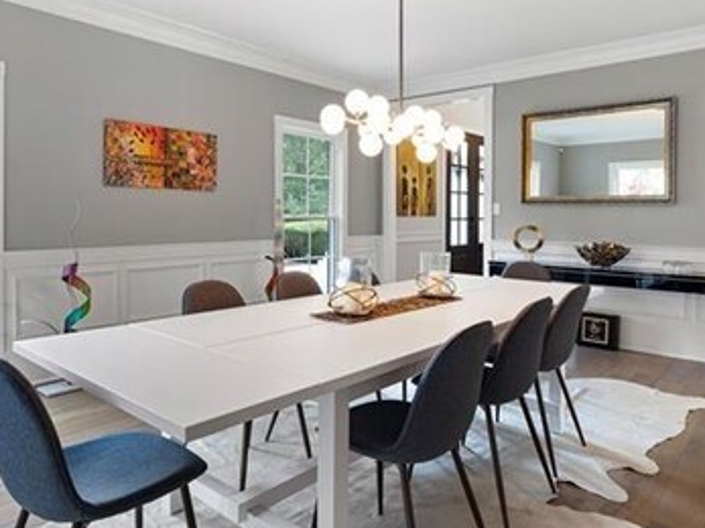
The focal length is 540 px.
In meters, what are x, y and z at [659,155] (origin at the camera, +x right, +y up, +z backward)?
(2.53, 0.92, -4.51)

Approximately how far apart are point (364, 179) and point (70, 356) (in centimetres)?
464

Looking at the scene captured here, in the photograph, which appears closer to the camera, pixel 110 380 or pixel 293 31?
pixel 110 380

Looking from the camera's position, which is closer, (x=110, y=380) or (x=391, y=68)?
(x=110, y=380)

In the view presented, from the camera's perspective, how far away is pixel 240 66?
15.0 feet

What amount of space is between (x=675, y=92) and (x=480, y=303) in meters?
3.06

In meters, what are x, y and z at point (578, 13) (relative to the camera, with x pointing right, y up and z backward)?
(1.61, 1.81, -3.78)

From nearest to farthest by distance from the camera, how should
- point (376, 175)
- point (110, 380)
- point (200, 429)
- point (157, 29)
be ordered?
1. point (200, 429)
2. point (110, 380)
3. point (157, 29)
4. point (376, 175)

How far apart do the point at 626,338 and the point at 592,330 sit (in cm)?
27

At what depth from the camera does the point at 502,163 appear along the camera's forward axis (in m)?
5.31

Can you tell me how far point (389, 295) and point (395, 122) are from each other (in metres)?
0.91

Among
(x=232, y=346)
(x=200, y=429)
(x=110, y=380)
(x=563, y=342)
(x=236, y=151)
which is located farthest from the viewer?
(x=236, y=151)

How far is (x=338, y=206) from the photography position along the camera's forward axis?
5.71 m

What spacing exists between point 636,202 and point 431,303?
290 centimetres

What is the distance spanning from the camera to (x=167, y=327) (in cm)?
210

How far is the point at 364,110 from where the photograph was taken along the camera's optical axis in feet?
8.04

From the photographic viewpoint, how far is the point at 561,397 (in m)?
3.14

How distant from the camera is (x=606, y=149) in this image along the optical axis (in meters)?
4.73

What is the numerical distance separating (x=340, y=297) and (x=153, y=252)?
2286mm

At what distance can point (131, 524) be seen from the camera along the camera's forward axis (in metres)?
2.16

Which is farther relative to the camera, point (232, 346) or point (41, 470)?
point (232, 346)

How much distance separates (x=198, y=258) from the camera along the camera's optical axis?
4.39m

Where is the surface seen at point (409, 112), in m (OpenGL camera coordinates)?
(0.28, 0.77, -2.68)
